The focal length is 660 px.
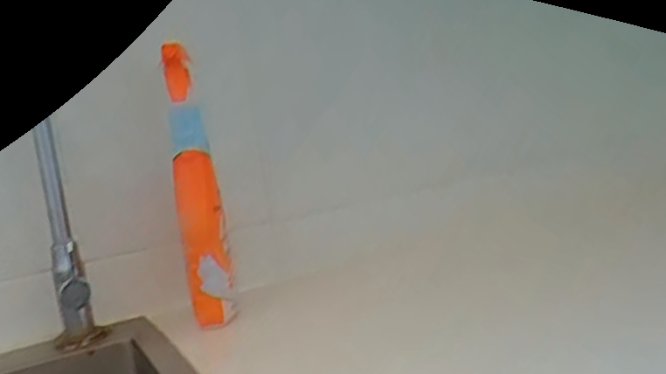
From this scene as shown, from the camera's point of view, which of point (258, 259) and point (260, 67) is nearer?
point (260, 67)

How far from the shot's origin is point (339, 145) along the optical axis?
676 mm

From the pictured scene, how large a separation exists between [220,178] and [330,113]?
19.4 centimetres

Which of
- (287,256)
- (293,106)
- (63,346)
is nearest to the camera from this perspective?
(63,346)

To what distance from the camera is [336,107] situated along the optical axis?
660 mm

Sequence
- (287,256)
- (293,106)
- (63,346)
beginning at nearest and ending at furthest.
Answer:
(63,346)
(293,106)
(287,256)

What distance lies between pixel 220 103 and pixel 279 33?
127 millimetres

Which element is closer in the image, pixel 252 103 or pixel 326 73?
pixel 326 73

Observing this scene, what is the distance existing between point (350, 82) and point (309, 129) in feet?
0.29

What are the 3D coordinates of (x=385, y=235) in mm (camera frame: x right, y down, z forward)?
(54, 50, 684)

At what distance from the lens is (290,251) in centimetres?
77.3

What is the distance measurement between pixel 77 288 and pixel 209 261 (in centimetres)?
11.9

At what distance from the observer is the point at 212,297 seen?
612 mm

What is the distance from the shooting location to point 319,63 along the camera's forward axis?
2.158ft

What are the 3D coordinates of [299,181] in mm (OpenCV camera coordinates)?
(-37, -6, 732)

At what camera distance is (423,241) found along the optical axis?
0.65 m

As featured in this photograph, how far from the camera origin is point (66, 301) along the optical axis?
0.59 m

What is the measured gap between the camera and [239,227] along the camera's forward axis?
79.9 cm

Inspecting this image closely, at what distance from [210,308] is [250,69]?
0.883ft

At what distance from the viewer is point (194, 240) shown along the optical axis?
2.013ft

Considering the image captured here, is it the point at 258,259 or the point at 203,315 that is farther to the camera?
the point at 258,259

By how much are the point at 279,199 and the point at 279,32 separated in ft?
0.62

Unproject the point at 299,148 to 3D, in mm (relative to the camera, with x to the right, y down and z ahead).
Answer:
(-36, -41, 717)
